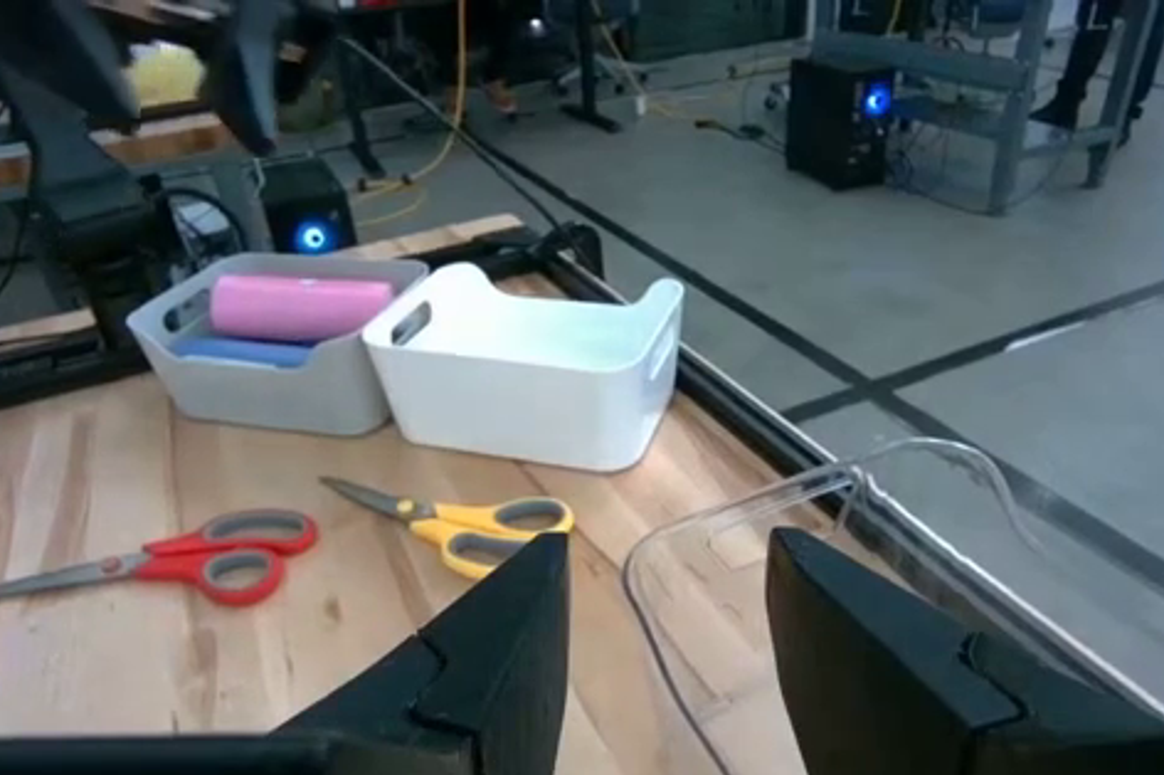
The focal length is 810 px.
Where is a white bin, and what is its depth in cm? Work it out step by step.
Position in the image: (524, 378)
Edges: (374, 356), (674, 378)
Apparent size = sqrt((674 - 374)^2 + (378 - 356)^2) = 301 px
Physical size: about 19.9 cm
Distance = focal length * physical size / apparent size = 810 * 19.9 / 301 = 53.6 cm
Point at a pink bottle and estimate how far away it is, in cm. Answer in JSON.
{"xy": [299, 309], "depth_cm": 61.7}
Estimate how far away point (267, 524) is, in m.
0.502
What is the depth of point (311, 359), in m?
0.541
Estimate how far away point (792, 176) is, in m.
3.589
